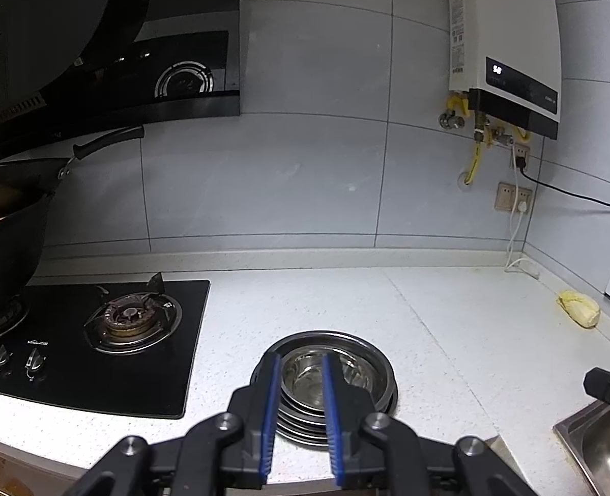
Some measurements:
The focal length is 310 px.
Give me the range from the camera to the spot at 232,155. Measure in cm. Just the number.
70
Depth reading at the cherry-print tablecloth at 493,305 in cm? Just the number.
no cherry-print tablecloth in view
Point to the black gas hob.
71,343
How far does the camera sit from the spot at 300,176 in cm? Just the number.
75
